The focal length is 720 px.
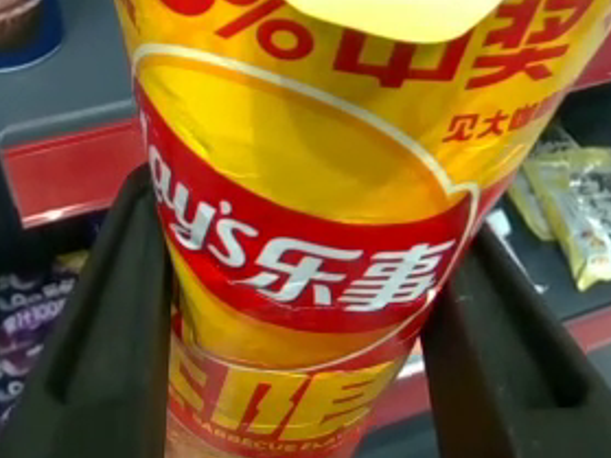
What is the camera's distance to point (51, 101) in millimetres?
345

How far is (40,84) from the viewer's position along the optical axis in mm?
357

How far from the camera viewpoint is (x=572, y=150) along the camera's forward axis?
3.052ft

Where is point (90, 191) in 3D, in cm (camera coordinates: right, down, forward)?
(-10.8, -1.8, 34.8)

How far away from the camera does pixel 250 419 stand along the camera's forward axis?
4.22 inches

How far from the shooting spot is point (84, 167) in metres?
0.34

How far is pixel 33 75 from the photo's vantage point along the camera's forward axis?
1.191ft

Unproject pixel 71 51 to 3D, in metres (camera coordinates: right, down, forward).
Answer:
(-0.129, -0.097, 0.378)

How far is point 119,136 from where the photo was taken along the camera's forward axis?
343 mm

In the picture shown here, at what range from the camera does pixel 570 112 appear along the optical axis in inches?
39.28

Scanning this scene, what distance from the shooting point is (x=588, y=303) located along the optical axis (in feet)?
2.66
